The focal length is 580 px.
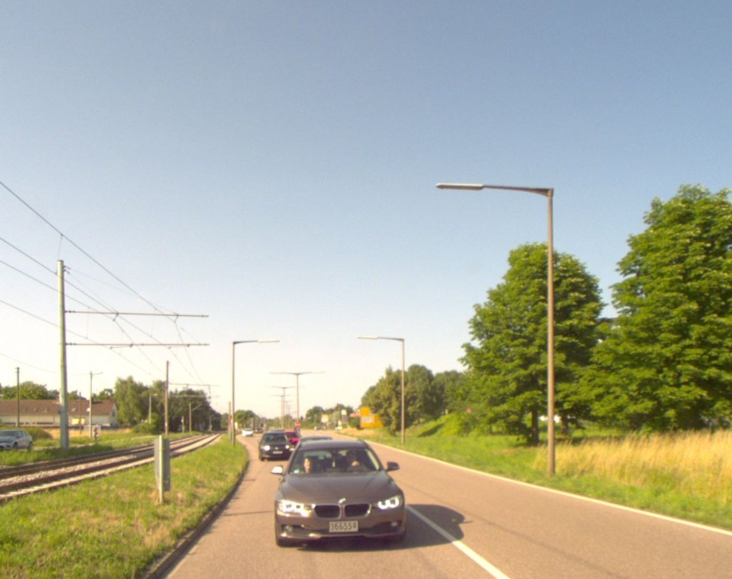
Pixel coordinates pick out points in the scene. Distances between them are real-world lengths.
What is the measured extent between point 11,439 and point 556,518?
3423 centimetres

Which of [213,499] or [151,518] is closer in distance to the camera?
[151,518]

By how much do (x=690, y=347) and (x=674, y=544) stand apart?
58.3 ft

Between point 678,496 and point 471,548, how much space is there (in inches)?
275

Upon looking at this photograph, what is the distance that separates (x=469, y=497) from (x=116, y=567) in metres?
9.71

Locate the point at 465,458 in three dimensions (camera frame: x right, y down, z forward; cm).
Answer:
(477, 811, 2759)

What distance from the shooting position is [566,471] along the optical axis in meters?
18.8

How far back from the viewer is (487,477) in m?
19.2

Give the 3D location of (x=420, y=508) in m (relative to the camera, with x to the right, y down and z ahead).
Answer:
(1.17, 4.63, 11.95)

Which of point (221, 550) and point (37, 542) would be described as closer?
point (37, 542)

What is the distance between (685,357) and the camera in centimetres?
2335

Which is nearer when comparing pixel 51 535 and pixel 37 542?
pixel 37 542

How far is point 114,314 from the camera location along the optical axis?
1199 inches

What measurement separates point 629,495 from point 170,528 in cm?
997

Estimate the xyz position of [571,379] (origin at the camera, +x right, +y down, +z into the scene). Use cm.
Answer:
(984, 447, 2897)

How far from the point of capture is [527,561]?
270 inches

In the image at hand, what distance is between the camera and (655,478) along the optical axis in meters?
13.7

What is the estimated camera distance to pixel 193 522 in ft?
29.4

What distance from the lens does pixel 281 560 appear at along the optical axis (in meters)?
7.10

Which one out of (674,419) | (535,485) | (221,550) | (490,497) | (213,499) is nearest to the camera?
(221,550)

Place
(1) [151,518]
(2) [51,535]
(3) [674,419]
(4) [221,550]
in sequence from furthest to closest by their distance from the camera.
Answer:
(3) [674,419]
(1) [151,518]
(4) [221,550]
(2) [51,535]

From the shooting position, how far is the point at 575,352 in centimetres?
3696

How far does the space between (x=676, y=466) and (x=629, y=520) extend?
6.80m
